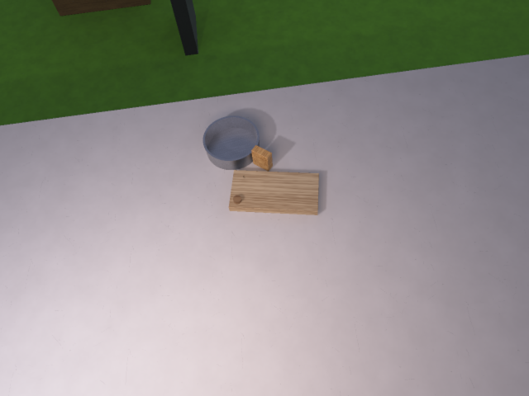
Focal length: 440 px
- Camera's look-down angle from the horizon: 60 degrees
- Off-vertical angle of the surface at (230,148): 90 degrees
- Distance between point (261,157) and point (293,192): 11 centimetres
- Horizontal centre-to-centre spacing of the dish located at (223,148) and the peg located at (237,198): 16 centimetres
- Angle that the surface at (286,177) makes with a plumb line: 90 degrees
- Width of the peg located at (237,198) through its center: 2 centimetres
